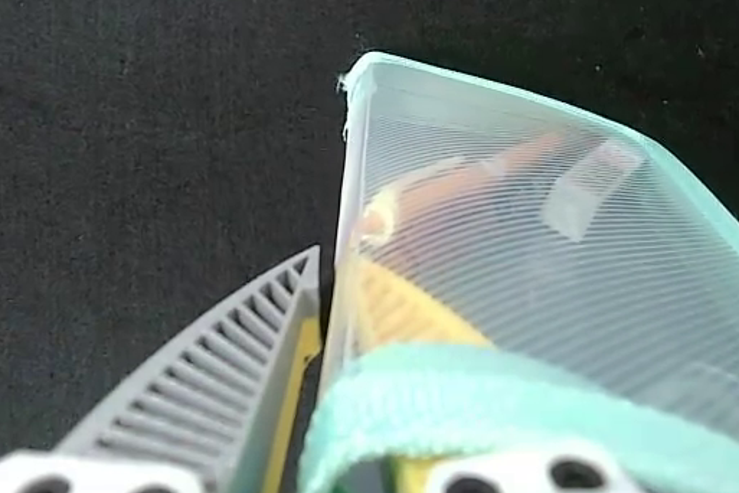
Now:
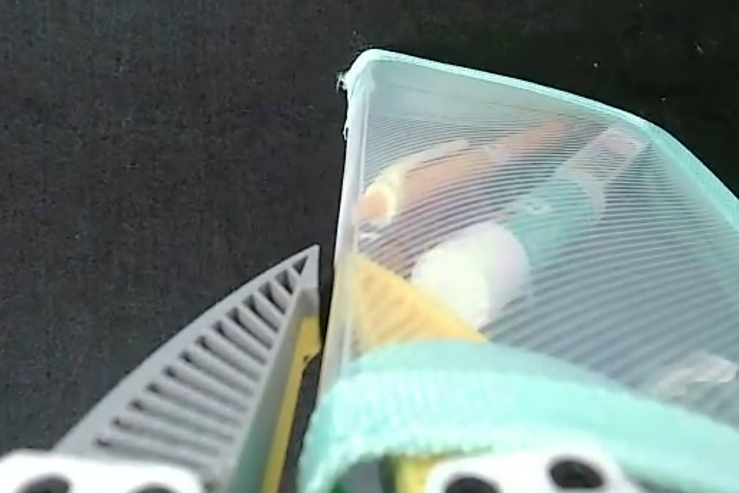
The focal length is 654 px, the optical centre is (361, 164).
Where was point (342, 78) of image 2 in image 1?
[342, 80]
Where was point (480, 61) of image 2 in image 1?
[482, 64]
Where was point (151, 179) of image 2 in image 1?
[155, 181]
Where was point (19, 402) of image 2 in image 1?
[22, 403]
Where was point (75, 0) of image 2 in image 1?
[80, 3]
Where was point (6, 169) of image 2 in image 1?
[10, 170]
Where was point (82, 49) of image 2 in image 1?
[87, 52]
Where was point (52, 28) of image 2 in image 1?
[57, 30]
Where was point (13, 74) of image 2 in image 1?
[18, 76]
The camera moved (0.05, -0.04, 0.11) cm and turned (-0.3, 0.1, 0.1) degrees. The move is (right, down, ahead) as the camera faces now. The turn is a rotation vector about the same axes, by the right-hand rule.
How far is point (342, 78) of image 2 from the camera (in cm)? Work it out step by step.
Same point in image 1: (342, 80)
Lens distortion: small
Without the rotation = (342, 80) rotated by (0.3, -0.1, -0.1) degrees = (341, 77)
Disparity in x = 341 − 342 = -1 px, too small to triangulate
Estimated depth ≈ 25.3 cm
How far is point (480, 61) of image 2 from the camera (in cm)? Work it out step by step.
Same point in image 1: (482, 64)
Lens distortion: small
Without the rotation = (482, 64) rotated by (0.3, -0.1, -0.1) degrees = (481, 60)
Disparity in x = 481 − 480 = 1 px, too small to triangulate
Estimated depth ≈ 25.1 cm
